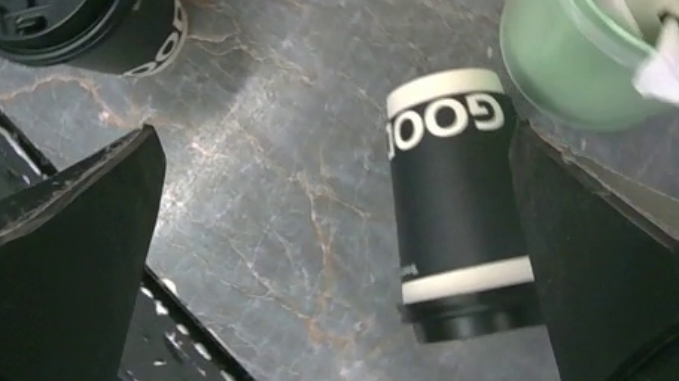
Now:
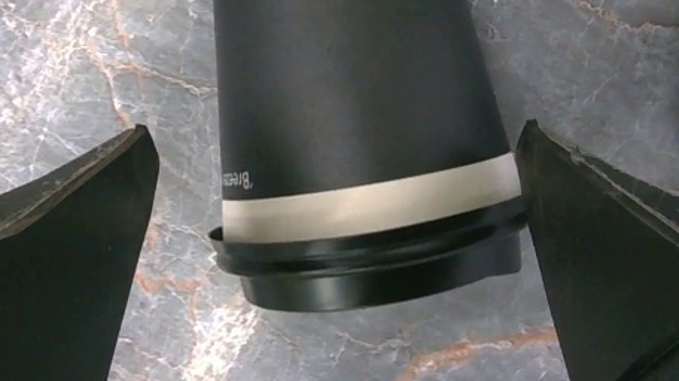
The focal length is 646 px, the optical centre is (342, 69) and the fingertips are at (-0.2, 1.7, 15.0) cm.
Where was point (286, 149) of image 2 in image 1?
[434, 250]
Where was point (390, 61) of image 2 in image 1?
[483, 204]
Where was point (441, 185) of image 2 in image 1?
[516, 265]
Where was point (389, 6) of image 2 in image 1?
[484, 175]
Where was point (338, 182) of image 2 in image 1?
[462, 264]
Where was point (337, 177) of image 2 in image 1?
[461, 261]
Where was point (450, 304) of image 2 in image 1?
out of view
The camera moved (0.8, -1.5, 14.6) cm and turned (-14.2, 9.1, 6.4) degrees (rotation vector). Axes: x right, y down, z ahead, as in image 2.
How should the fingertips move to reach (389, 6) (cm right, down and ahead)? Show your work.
Match in image 1: (484, 175)
Lens distortion: small
Corrected for the turn = (484, 175) rotated by (14.2, -9.1, -6.4) degrees = (380, 3)
Disparity in x = 380 - 389 = -9 px, too small to triangulate
Depth by eye: about 15.3 cm
Right of the camera = (x - centre x) * depth / focal length = (389 - 342) * 15.3 / 646 = 1.1 cm
Down from the camera = (y - centre y) * depth / focal length = (6 - 69) * 15.3 / 646 = -1.5 cm
Offset = (right, down, depth) - fingertips = (1.1, -1.5, 15.3) - (-0.2, 1.7, 15.0) = (1.3, -3.2, 0.3) cm
If I closed now, would that point be between the fingertips? no
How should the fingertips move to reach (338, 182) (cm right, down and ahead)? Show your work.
Match in image 1: (462, 264)
Lens distortion: small
Corrected for the turn = (462, 264) rotated by (14.2, -9.1, -6.4) degrees = (366, 88)
Disparity in y = 88 - 182 = -94 px
Pixels from centre = 88 - 69 = 19 px
Depth = (focal length * move down - pixels from centre * move ahead) / disparity = (646 * (-1.5) - 19 * 14.6) / (-94) = (-969 - 277.4) / (-94) = -1246.4 / (-94) = 13.3 cm
Right of the camera = (x - centre x) * depth / focal length = (338 - 342) * 13.3 / 646 = -0.1 cm
Down from the camera = (y - centre y) * depth / focal length = (182 - 69) * 13.3 / 646 = 2.3 cm
Offset = (right, down, depth) - fingertips = (-0.1, 2.3, 13.3) - (-0.2, 1.7, 15.0) = (0.1, 0.6, -1.7) cm
If I closed now, would that point be between the fingertips? yes
